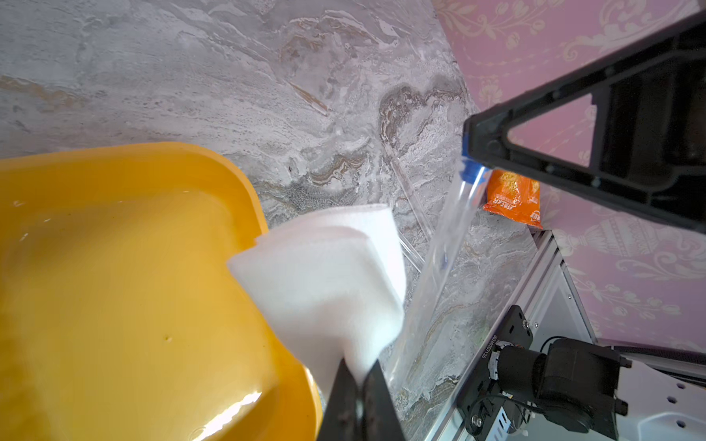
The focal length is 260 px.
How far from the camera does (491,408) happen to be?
0.373m

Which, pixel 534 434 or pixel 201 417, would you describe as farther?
pixel 534 434

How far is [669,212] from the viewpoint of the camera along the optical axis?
8.7 cm

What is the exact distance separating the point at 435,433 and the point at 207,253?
339mm

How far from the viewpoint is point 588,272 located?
1.823 ft

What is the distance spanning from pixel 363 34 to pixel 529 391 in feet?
1.642

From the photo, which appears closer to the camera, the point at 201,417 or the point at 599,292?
the point at 201,417

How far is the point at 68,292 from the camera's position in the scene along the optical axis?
188 millimetres

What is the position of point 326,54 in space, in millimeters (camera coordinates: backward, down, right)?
(-333, -195, -32)

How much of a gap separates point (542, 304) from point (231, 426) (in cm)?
54.6

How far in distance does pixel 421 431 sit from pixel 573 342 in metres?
0.218

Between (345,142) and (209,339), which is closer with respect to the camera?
(209,339)

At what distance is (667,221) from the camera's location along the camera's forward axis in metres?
0.087

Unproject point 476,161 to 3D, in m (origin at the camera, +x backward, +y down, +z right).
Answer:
(-0.113, -0.024, 0.053)

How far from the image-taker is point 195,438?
0.213m

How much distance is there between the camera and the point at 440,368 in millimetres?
354

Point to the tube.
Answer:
(439, 264)

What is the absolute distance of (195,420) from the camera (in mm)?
214
